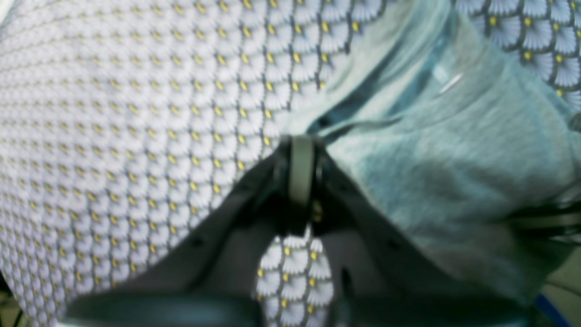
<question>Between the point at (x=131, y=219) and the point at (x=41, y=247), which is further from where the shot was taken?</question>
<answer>The point at (x=41, y=247) lies farther out.</answer>
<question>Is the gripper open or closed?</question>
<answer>It looks closed, or nearly so</answer>
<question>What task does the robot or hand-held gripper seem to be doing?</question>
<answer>Handling a cloth, perhaps folding or straightening it</answer>
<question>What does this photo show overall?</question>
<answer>A crumpled, pale grey-blue piece of cloth lies on a light surface covered in a repeating pattern of small scalloped shapes. A dark, blurry gripper reaches in from the bottom of the view, near the cloth. Another dark object is partly visible at the right edge.</answer>
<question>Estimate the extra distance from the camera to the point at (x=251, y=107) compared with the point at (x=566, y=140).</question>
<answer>Just about 7.5 cm.</answer>
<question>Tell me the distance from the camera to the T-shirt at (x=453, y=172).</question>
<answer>18.2 cm, roughly.</answer>
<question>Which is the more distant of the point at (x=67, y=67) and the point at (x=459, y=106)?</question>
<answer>The more distant is the point at (x=67, y=67).</answer>
